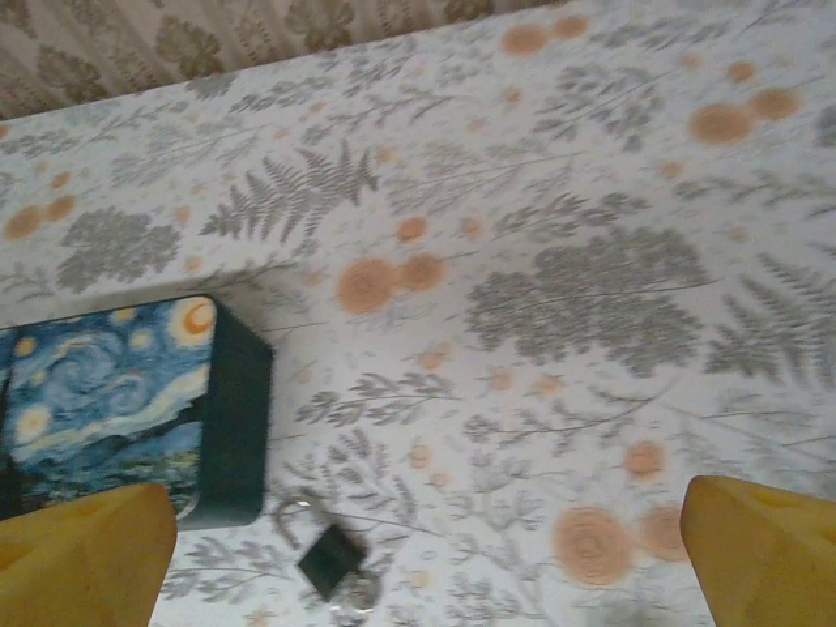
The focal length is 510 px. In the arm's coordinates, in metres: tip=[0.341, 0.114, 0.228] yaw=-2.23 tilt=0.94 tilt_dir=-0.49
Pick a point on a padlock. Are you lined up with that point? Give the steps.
Padlock: at (329, 564)
Spot straight below the gripper: (514, 554)
Offset right in the image ≈ -0.103 m
Offset up in the image ≈ -0.004 m
Image right, in the arm's axes = (cos(yaw), sin(yaw)) = (cos(-2.23), sin(-2.23)) = (-0.612, -0.790)
Image up, in the arm's axes = (-sin(yaw), cos(yaw)) = (0.790, -0.612)
Move = offset right · image right + offset up · image up = -0.103 · (-0.612, -0.790) + (-0.004) · (0.790, -0.612) = (0.060, 0.084) m
Target = tip + move = (0.341, 0.114) + (0.060, 0.084) = (0.401, 0.198) m
Length of the move = √(0.060² + 0.084²) = 0.103 m
Lined up (within 0.02 m)? 0.103 ≥ 0.02, so no
